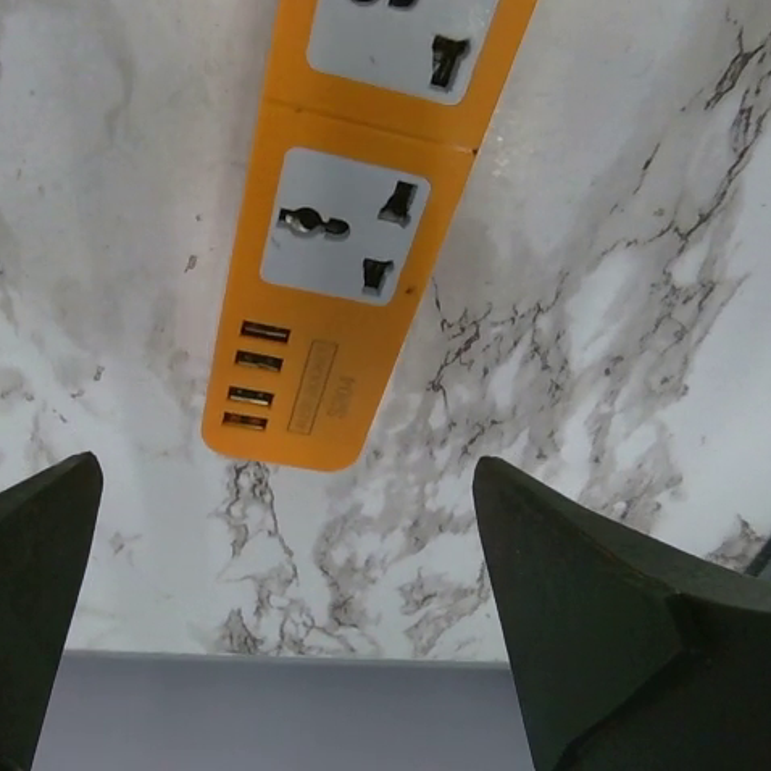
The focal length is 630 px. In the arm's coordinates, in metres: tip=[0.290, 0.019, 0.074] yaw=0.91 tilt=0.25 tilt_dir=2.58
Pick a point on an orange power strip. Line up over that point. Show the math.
Orange power strip: at (383, 86)
Going straight down, the gripper lands at: (294, 388)
Gap right in the image ≈ 0.020 m
Gap up in the image ≈ 0.077 m
Image right, in the arm's axes = (cos(yaw), sin(yaw)) = (cos(0.91), sin(0.91)) = (0.614, 0.790)
Image up, in the arm's axes = (-sin(yaw), cos(yaw)) = (-0.790, 0.614)
Move = gap right · image right + gap up · image up = 0.020 · (0.614, 0.790) + 0.077 · (-0.790, 0.614) = (-0.049, 0.063) m
Target = tip + move = (0.290, 0.019) + (-0.049, 0.063) = (0.241, 0.082) m
Distance to move = √((-0.049)² + 0.063²) = 0.080 m
Lined up before the move (within 0.02 m)? 0.080 ≥ 0.02, so no
